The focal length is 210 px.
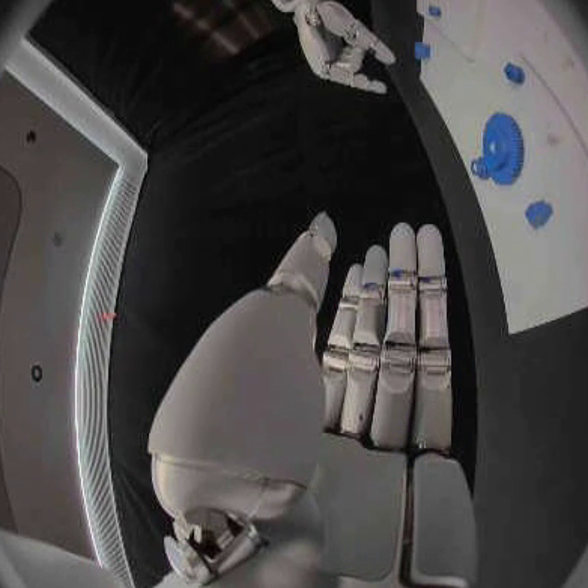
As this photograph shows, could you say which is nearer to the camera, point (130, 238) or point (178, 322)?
point (178, 322)

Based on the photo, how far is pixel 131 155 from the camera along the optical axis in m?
1.35

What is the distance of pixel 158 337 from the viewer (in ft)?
2.64

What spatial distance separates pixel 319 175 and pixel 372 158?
21.1 centimetres

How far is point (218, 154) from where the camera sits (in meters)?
1.01

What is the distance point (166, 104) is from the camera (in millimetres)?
1192

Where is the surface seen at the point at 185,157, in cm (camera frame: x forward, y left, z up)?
(114.5, 70.8, 73.1)

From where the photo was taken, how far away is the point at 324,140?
80.4cm

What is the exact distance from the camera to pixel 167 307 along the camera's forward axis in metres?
0.83

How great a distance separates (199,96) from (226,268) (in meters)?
1.23

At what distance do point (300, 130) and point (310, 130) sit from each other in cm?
5.3

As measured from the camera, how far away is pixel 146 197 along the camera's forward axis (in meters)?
1.23

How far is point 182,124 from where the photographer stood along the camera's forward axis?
126.1cm

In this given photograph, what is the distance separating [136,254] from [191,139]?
0.72 metres

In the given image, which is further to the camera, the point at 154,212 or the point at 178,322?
the point at 154,212

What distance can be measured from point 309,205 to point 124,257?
51.39 inches

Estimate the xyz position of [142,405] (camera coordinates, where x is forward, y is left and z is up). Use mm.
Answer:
(734, 702, -396)

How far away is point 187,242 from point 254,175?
40.5 centimetres

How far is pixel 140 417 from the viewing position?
0.72m

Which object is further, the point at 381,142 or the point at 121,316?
the point at 121,316

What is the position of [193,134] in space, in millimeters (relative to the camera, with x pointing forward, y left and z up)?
(1197, 704, 907)
